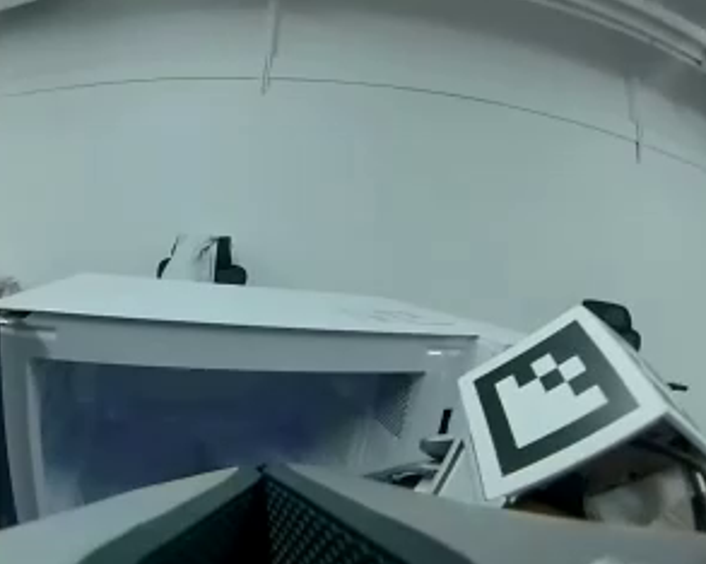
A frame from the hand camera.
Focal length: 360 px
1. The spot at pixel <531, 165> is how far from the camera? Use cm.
219 cm.
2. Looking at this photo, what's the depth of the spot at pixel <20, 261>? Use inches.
70 in.
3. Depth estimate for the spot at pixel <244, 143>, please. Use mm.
1976 mm.
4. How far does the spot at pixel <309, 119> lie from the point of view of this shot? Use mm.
2023 mm.
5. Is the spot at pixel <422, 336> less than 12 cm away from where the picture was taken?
No.
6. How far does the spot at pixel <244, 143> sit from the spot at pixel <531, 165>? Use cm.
172 cm.
